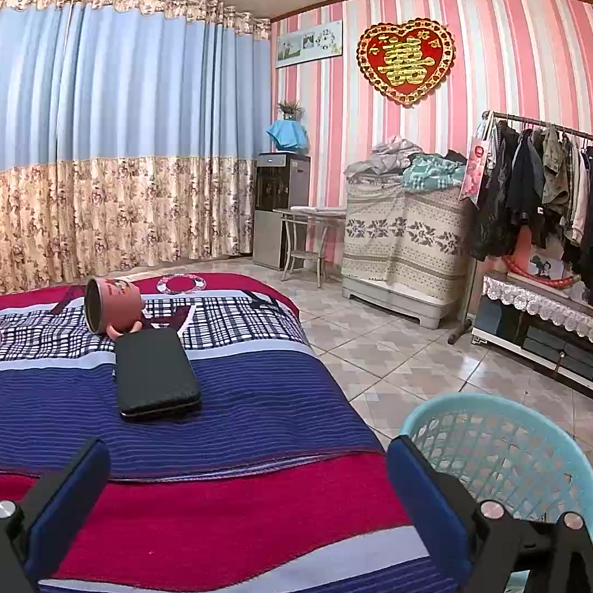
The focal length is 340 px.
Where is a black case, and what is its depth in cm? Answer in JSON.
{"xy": [157, 384], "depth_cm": 32.3}
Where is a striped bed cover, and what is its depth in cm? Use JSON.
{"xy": [249, 546], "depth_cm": 18.8}
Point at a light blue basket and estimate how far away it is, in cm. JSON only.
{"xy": [510, 456], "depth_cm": 31.5}
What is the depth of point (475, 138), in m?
1.27
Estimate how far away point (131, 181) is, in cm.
233.3
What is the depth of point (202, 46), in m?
2.10
